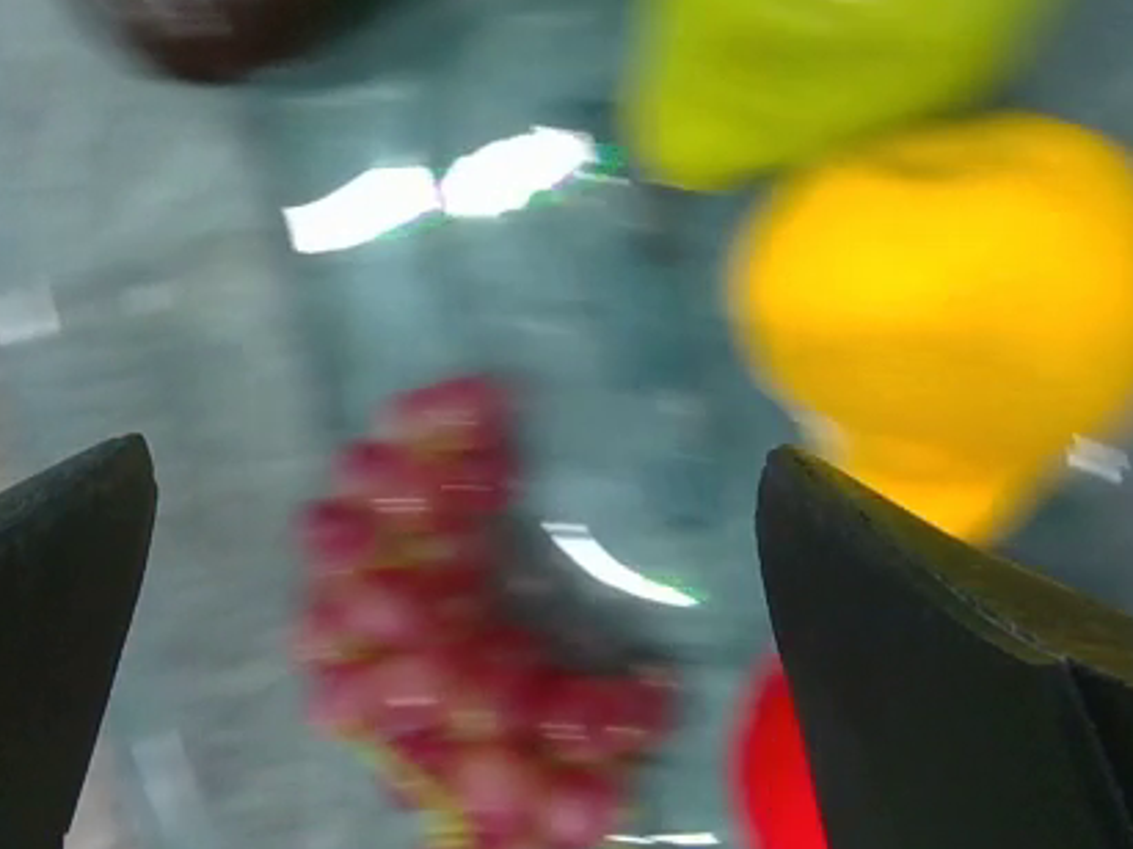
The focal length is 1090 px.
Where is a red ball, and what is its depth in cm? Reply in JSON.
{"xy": [773, 778], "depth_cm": 20.7}
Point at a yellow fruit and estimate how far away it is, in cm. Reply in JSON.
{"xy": [963, 296], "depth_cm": 18.0}
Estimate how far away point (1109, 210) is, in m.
0.18
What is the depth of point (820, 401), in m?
0.20
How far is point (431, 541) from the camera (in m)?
0.26
